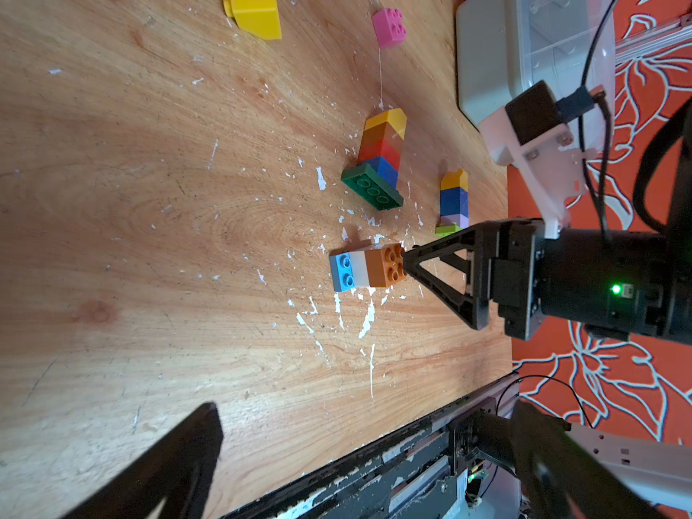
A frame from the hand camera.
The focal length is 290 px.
1. Looking at this photo, what's the depth of point column 634, row 447? (in millimetres)
342 mm
2. Give the depth of point column 205, row 52 relative to the camera. (in millimetres)
192 mm
3. Say which is more distant from the camera: point column 586, row 283 or point column 235, row 109.
point column 235, row 109
4. Given point column 239, row 121 and point column 184, row 244, return the one closer to the camera.
point column 184, row 244
5. Quick one: depth of point column 216, row 156? (in millimetres)
195 mm
6. Distance, point column 239, row 121 to point column 634, row 447? (in millimetres)
547 mm
